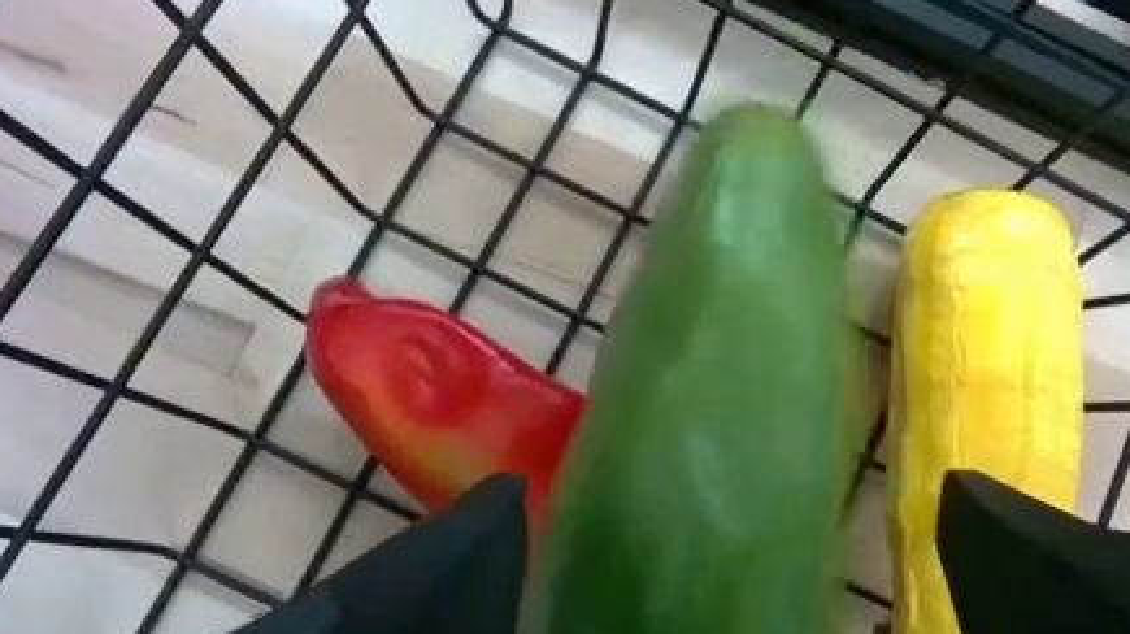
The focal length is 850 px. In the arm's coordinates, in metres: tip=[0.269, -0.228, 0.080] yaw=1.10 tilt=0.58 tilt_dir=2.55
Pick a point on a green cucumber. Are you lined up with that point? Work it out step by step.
Green cucumber: pixel (692, 510)
Spot straight below the gripper: (742, 518)
Gap right in the picture: about -0.008 m
Gap up in the picture: about 0.002 m
Picture right, in the arm's axes = (cos(yaw), sin(yaw)) = (cos(1.10), sin(1.10)) = (0.454, 0.891)
Picture up, in the arm's axes = (-sin(yaw), cos(yaw)) = (-0.891, 0.454)
Move = gap right * picture right + gap up * picture up = -0.008 * (0.454, 0.891) + 0.002 * (-0.891, 0.454) = (-0.005, -0.006) m
Target = tip + move = (0.269, -0.228) + (-0.005, -0.006) = (0.264, -0.234) m
Distance to move = sqrt((-0.005)^2 + (-0.006)^2) = 0.008 m
Lined up (within 0.02 m)? 0.008 < 0.02, so yes
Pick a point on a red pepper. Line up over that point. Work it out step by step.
Red pepper: pixel (432, 393)
Spot straight below the gripper: (742, 518)
Gap right in the picture: about -0.053 m
Gap up in the picture: about 0.026 m
Picture right, in the arm's axes = (cos(yaw), sin(yaw)) = (cos(1.10), sin(1.10)) = (0.454, 0.891)
Picture up, in the arm's axes = (-sin(yaw), cos(yaw)) = (-0.891, 0.454)
Move = gap right * picture right + gap up * picture up = -0.053 * (0.454, 0.891) + 0.026 * (-0.891, 0.454) = (-0.047, -0.035) m
Target = tip + move = (0.269, -0.228) + (-0.047, -0.035) = (0.222, -0.263) m
Distance to move = sqrt((-0.047)^2 + (-0.035)^2) = 0.059 m
Already lined up (within 0.02 m)? 0.059 >= 0.02, so no
